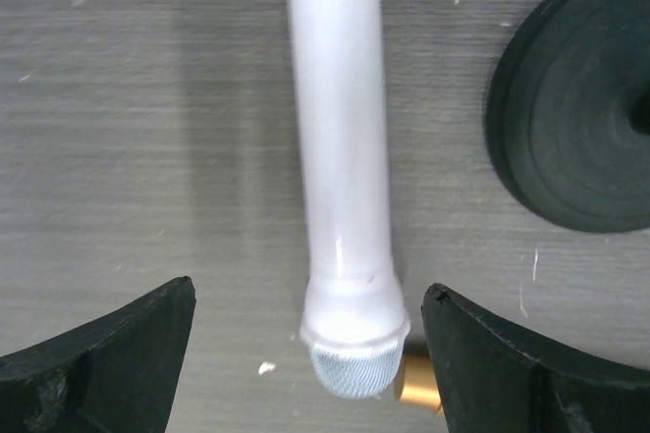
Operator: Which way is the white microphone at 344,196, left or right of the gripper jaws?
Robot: right
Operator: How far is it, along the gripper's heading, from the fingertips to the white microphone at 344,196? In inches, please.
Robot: 1.5 in
